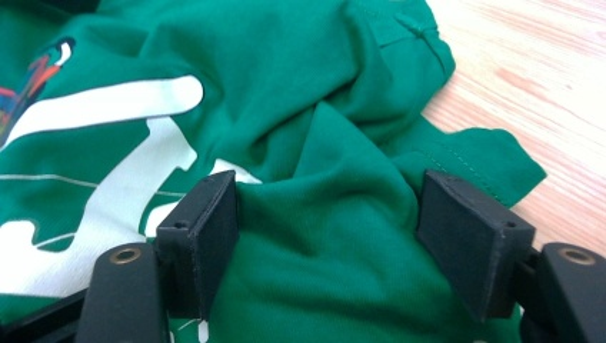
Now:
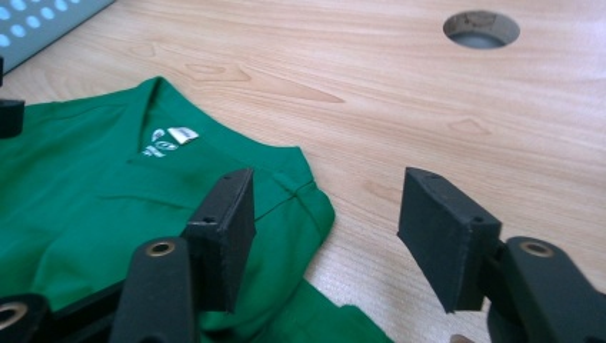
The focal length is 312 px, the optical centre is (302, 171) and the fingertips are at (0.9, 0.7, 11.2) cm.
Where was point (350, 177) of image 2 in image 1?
[482, 62]
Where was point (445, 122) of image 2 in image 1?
[593, 29]
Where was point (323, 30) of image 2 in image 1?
out of view
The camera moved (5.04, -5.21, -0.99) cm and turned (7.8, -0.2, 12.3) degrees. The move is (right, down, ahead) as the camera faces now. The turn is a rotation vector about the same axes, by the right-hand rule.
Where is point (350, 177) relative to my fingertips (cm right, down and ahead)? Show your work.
Same point in image 1: (482, 62)
Lens distortion: small
Corrected for the turn = (482, 62) rotated by (-7.8, 0.2, -12.3) degrees = (454, 73)
Shift in x = 454 - 350 = 104 px
Pixels from centre = 454 - 302 = 152 px
Depth = (focal length × move right - pixels from centre × move ahead) / shift = (312 × 5.04 - 152 × (-0.99)) / 104 = (1572.48 - (-150.48)) / 104 = 1722.96 / 104 = 16.6 cm
Right of the camera = (x - centre x) × depth / focal length = (350 - 302) × 16.6 / 312 = 2.6 cm
Down from the camera = (y - centre y) × depth / focal length = (177 - 171) × 16.6 / 312 = 0.3 cm
Offset = (right, down, depth) - fingertips = (2.6, 0.3, 16.6) - (0.9, 0.7, 11.2) = (1.7, -0.4, 5.4) cm
If I closed now, would that point be between the fingertips? no
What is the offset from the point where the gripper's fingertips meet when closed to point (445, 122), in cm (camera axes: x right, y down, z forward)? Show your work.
Same point in image 1: (593, 29)
Lens distortion: small
Corrected for the turn = (593, 29) rotated by (-7.8, 0.2, -12.3) degrees = (547, 23)
Shift in x = 547 - 445 = 102 px
Pixels from centre = 547 - 302 = 245 px
Depth = (focal length × move right - pixels from centre × move ahead) / shift = (312 × 5.04 - 245 × (-0.99)) / 102 = (1572.48 - (-242.55)) / 102 = 1815.03 / 102 = 17.8 cm
Right of the camera = (x - centre x) × depth / focal length = (445 - 302) × 17.8 / 312 = 8.2 cm
Down from the camera = (y - centre y) × depth / focal length = (122 - 171) × 17.8 / 312 = -2.8 cm
Offset = (right, down, depth) - fingertips = (8.2, -2.8, 17.8) - (0.9, 0.7, 11.2) = (7.3, -3.5, 6.6) cm
If I closed now, would that point be between the fingertips? no
